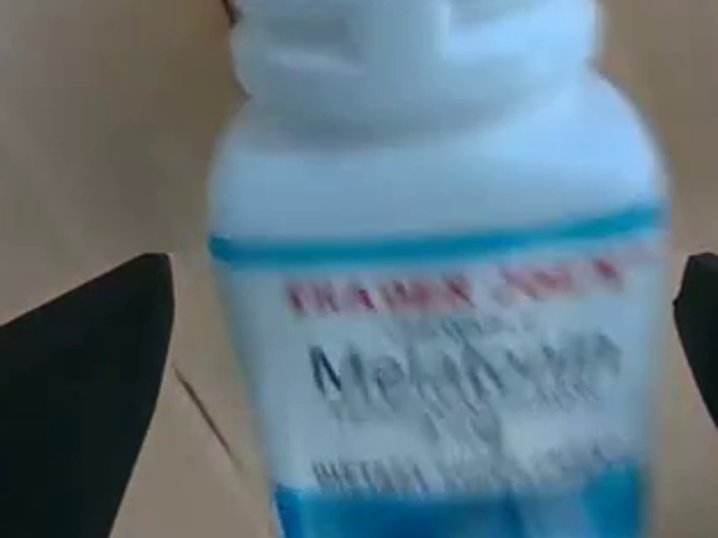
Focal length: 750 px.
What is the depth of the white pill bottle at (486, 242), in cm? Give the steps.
Real span: about 5.0 cm
Edges: (210, 242), (666, 242)
Apparent span = 666 - 210 = 456 px
Distance from the camera = focal length * real span / apparent span = 750 * 5.0 / 456 = 8.2 cm
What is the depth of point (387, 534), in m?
0.084
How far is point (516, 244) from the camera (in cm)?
7.5
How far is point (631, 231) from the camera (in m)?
0.079
